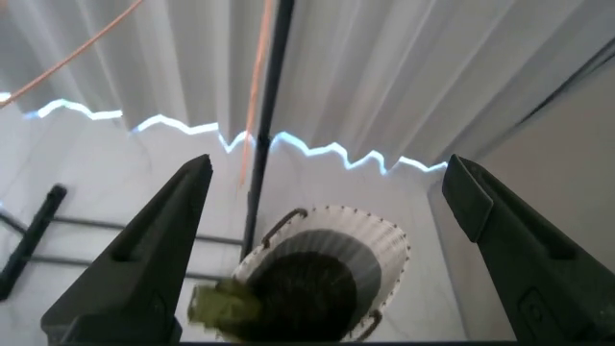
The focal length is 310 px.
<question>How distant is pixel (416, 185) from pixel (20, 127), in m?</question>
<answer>1.778 meters</answer>
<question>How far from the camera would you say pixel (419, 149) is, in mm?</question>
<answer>1503 millimeters</answer>
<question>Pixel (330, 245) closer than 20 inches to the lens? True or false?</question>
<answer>false</answer>
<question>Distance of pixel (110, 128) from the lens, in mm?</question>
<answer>1353 millimeters</answer>
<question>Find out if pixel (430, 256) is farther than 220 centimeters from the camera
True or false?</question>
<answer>false</answer>
